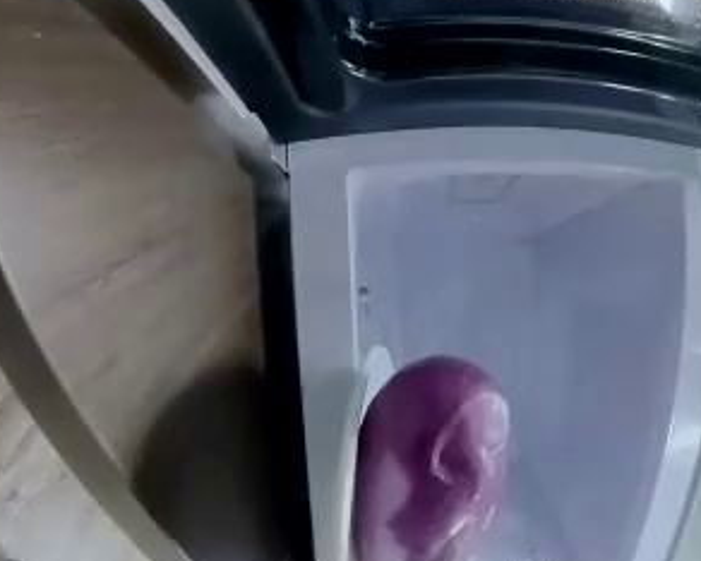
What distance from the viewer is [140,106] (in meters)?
0.106

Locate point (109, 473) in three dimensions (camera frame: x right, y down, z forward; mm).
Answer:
(-70, 51, 82)

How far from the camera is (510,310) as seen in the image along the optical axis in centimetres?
40.9

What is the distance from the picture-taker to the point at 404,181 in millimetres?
203

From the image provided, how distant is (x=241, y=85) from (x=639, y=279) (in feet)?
0.772

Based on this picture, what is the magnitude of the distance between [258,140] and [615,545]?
0.319m

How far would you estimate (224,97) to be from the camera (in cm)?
14.1

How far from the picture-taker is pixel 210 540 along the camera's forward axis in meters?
0.113

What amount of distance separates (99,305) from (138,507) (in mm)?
62

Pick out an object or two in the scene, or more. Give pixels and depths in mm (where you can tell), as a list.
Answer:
- eggplant (426, 471): 111 mm
- plate (344, 495)

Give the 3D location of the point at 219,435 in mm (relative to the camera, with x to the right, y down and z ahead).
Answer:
(-55, 62, 135)

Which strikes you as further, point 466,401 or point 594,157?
point 594,157

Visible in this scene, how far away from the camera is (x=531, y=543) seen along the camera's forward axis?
23.4 cm

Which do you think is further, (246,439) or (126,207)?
(246,439)

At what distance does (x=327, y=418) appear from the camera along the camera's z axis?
180 mm

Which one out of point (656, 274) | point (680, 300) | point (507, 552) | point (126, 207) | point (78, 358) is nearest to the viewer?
point (78, 358)

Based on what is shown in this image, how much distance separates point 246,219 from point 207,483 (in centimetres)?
12.3

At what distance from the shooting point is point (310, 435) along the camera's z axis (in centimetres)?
18.1
